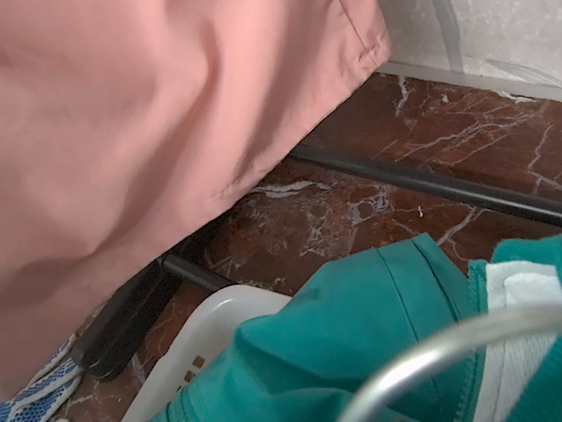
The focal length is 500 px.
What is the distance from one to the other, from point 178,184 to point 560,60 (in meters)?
0.38

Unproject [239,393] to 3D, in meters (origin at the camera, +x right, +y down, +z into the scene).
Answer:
(-0.017, 0.082, 0.265)

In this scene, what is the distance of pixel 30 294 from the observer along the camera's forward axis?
0.36 metres

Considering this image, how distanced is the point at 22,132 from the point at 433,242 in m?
0.26

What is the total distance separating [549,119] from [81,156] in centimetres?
40.1

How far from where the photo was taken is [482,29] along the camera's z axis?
49.4cm

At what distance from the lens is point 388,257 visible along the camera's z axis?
0.28 m

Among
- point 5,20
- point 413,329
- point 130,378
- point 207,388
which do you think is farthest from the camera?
point 130,378

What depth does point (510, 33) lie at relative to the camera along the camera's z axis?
0.48 metres

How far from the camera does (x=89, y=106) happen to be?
1.197 ft

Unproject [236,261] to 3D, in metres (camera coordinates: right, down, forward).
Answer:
(-0.041, 0.047, 0.552)

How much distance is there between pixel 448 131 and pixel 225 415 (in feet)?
1.15

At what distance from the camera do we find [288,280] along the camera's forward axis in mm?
504

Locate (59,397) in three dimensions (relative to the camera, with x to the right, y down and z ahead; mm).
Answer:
(-207, 166, 562)

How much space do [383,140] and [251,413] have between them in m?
0.35

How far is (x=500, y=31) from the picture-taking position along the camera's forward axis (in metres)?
0.48

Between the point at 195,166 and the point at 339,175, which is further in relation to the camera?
the point at 339,175

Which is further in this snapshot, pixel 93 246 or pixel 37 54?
pixel 93 246

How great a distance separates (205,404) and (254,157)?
7.29 inches

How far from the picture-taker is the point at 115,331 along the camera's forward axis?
1.763ft

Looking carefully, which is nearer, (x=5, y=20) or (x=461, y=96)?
(x=5, y=20)

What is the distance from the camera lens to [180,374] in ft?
1.24

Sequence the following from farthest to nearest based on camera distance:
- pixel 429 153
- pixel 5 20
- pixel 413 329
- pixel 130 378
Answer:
pixel 130 378, pixel 429 153, pixel 5 20, pixel 413 329
